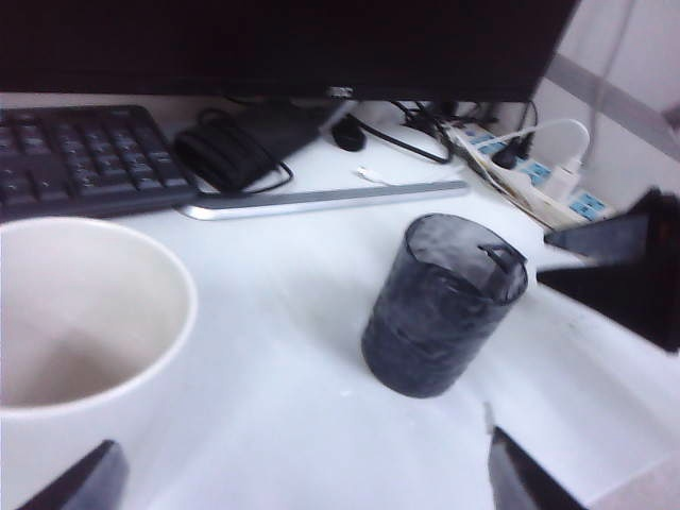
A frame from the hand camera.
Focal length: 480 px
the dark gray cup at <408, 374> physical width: 6.6 cm
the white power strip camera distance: 57.3 cm
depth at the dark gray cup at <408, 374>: 30.0 cm
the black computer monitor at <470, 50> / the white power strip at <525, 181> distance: 17.5 cm
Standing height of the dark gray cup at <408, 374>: 10.1 cm
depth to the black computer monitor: 47.3 cm
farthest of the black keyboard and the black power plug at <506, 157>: The black power plug
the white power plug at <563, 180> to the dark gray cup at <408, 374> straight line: 45.9 cm
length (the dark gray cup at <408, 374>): 11.7 cm
